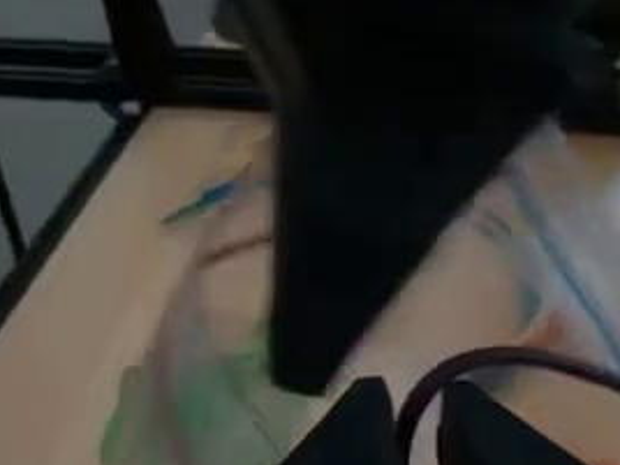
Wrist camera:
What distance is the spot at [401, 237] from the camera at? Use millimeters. 137
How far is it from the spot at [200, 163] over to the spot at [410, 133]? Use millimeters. 473
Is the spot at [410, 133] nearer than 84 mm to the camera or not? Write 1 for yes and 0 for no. 0
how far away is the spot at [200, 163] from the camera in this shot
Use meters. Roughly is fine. 0.59
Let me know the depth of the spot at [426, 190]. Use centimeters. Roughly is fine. 14
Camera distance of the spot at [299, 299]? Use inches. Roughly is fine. 6
